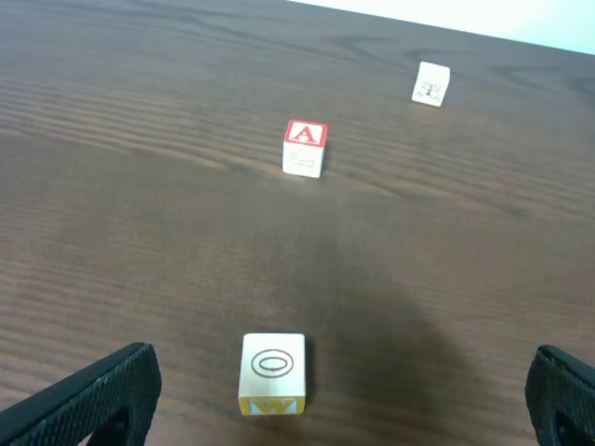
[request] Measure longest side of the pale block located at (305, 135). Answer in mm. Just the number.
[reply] 41
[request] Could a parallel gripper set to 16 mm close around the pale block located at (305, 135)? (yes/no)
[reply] no
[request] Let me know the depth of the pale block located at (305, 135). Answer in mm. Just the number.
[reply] 298
